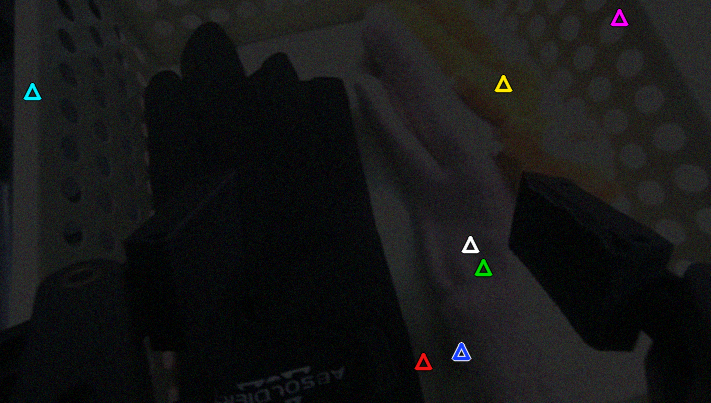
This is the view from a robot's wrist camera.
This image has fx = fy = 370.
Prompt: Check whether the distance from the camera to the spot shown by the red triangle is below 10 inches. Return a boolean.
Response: true

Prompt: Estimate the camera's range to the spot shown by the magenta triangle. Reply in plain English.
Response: The spot shown by the magenta triangle sits 5.2 inches from the camera.

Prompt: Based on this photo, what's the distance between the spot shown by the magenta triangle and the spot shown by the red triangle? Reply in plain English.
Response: The spot shown by the magenta triangle and the spot shown by the red triangle sit about 6.2 inches from each other.

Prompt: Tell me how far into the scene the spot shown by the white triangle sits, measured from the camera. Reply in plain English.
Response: The z-distance from the camera to the spot shown by the white triangle is 5.8 inches.

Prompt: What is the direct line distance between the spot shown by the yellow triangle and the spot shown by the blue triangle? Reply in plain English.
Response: The Euclidean distance from the spot shown by the yellow triangle to the spot shown by the blue triangle measures 4.3 inches.

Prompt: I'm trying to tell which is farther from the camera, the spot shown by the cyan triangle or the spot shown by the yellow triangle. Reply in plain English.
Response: Of the spot shown by the cyan triangle and the spot shown by the yellow triangle, the one with the larger depth is the spot shown by the yellow triangle.

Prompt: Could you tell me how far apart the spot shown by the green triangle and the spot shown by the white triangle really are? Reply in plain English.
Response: Taking depth into account, the spot shown by the green triangle and the spot shown by the white triangle are 0.4 inches apart.

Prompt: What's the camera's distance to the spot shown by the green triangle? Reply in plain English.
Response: The z-distance from the camera to the spot shown by the green triangle is 5.6 inches.

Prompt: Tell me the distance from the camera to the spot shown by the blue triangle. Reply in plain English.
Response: The spot shown by the blue triangle sits 5.6 inches from the camera.

